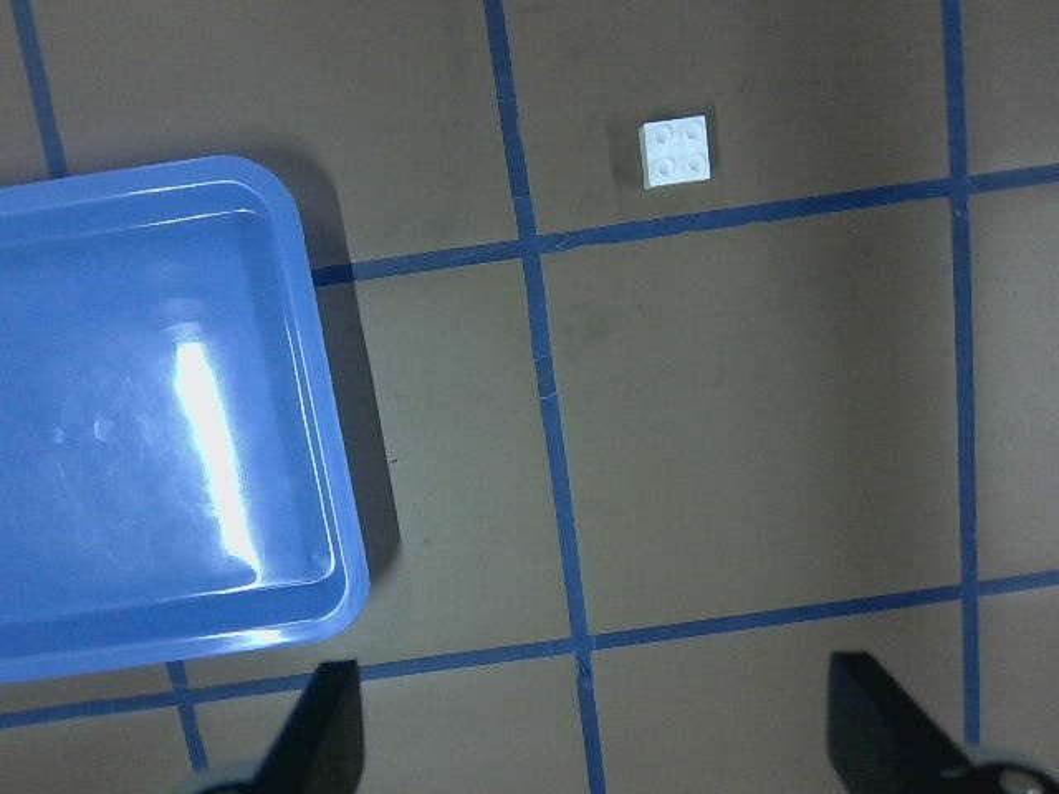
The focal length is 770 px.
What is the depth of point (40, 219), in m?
0.395
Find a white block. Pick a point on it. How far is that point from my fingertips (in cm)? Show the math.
Where the fingertips would meet: at (589, 674), depth ≈ 16.0 cm
White block: at (674, 148), depth ≈ 39.3 cm
Ahead = object depth - fingertip depth = 39.3 - 16.0 = 23.3 cm
Right of the fingertips ≈ 6.0 cm
Down from the fingertips ≈ -18.5 cm
Total distance = √(ahead² + right² + down²) = √(23.3² + 6.0² + (-18.5)²) = 30.4 cm
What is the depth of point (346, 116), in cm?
40.6
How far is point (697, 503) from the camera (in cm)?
45.1
